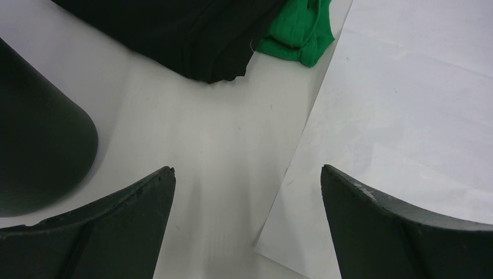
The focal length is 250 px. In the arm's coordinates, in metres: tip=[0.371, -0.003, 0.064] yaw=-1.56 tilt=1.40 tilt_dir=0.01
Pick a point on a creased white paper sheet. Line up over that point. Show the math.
Creased white paper sheet: at (399, 127)
Where the gripper would land: (247, 197)
Offset right in the image ≈ 0.139 m
Offset up in the image ≈ 0.064 m
Image right, in the arm's axes = (cos(yaw), sin(yaw)) = (cos(-1.56), sin(-1.56)) = (0.011, -1.000)
Image up, in the arm's axes = (-sin(yaw), cos(yaw)) = (1.000, 0.011)
Move = offset right × image right + offset up × image up = 0.139 × (0.011, -1.000) + 0.064 × (1.000, 0.011) = (0.066, -0.138) m
Target = tip + move = (0.371, -0.003) + (0.066, -0.138) = (0.437, -0.141) m
Distance to move = √(0.066² + (-0.138)²) = 0.153 m
Lined up already (within 0.02 m)? 0.153 ≥ 0.02, so no
